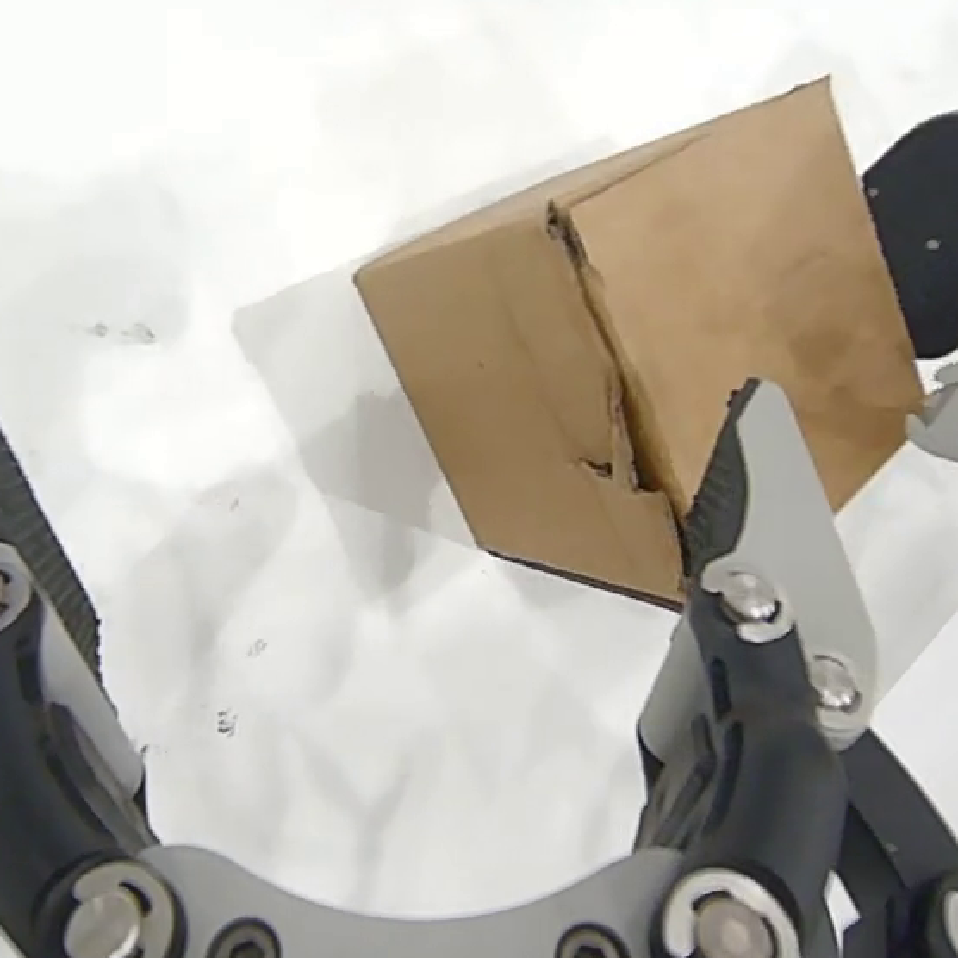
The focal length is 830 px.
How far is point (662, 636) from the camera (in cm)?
25.2
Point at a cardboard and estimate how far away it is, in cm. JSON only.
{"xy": [569, 338], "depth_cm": 14.9}
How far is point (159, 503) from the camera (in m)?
0.18
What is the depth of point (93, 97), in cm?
17.7
